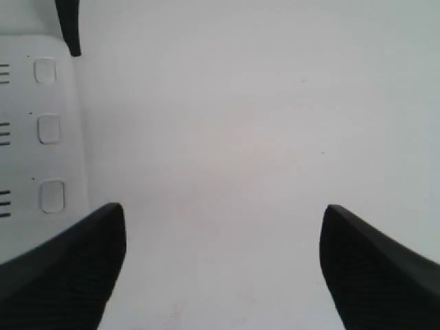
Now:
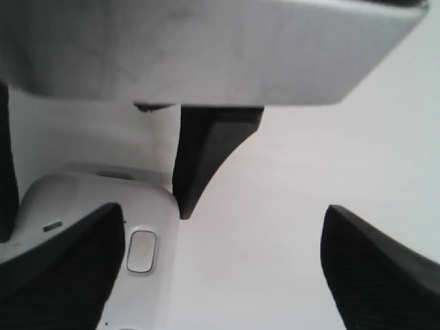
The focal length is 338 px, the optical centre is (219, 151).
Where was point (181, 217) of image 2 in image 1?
[72, 54]
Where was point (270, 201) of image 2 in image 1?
[150, 45]
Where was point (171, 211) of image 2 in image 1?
[62, 47]
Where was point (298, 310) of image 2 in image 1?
[186, 109]
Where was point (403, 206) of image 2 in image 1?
[258, 33]
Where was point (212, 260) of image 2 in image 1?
[113, 88]
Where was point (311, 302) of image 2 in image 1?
[195, 103]
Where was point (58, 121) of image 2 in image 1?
out of view
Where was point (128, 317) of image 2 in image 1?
[45, 109]
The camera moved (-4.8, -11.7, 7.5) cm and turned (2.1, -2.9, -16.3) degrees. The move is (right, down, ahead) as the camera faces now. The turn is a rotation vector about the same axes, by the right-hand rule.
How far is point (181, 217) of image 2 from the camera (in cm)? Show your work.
In image 1: (72, 54)
Lens distortion: small
With the camera's turn undone = (72, 54) rotated by (-2.1, 2.9, 16.3) degrees = (123, 35)
Parallax in y = 35 - 217 = -182 px
Pixels from centre = 35 - 151 = -116 px
Depth = (focal length * move down - pixels from centre * move ahead) / parallax = (338 * (-11.7) - (-116) * 7.5) / (-182) = (-3954.6 - (-870)) / (-182) = -3084.6 / (-182) = 16.9 cm
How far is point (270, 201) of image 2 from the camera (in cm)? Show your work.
In image 1: (150, 45)
Lens distortion: small
With the camera's turn undone = (150, 45) rotated by (-2.1, 2.9, 16.3) degrees = (198, 47)
Parallax in y = 47 - 201 = -154 px
Pixels from centre = 47 - 151 = -104 px
Depth = (focal length * move down - pixels from centre * move ahead) / parallax = (338 * (-11.7) - (-104) * 7.5) / (-154) = (-3954.6 - (-780)) / (-154) = -3174.6 / (-154) = 20.6 cm
